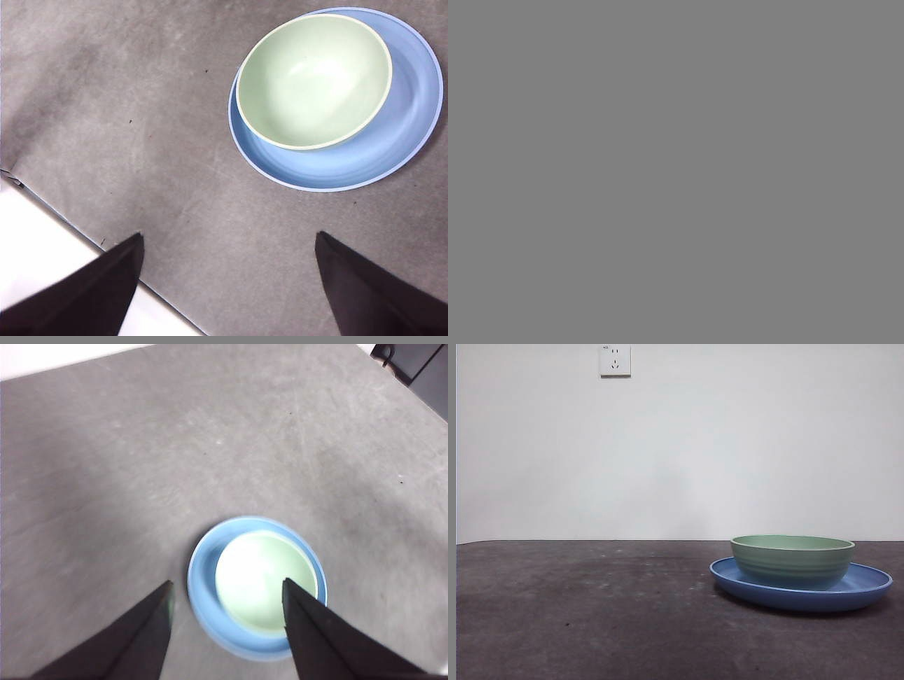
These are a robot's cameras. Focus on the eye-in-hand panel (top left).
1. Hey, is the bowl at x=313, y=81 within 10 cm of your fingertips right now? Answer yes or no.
No
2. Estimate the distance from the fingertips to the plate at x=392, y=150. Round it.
23 cm
